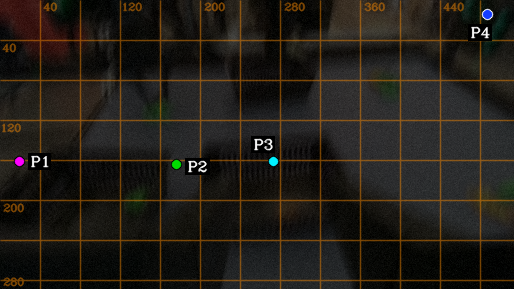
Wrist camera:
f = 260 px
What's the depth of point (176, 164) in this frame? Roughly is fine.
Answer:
37 cm
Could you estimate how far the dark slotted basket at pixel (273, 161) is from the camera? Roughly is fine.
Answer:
33 cm
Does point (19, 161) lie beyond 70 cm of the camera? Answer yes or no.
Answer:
Yes
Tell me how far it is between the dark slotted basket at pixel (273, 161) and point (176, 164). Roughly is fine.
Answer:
14 cm
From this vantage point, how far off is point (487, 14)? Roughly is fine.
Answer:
269 cm
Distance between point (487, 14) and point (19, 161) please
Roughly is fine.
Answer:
421 cm
